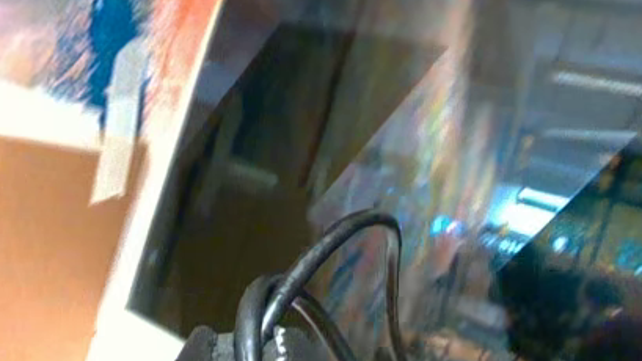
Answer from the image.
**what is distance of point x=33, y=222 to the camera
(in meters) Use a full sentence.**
The depth of point x=33, y=222 is 0.502m.

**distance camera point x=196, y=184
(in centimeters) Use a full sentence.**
The estimated depth of point x=196, y=184 from the camera is 74.0cm.

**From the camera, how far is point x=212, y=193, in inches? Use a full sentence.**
From where the picture was taken, point x=212, y=193 is about 29.0in away.

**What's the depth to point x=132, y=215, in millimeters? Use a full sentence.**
The camera sees point x=132, y=215 at a depth of 640mm.

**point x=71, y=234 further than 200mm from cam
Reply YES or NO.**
YES

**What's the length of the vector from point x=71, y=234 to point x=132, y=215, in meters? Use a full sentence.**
A straight line from point x=71, y=234 to point x=132, y=215 would be 0.097m long.

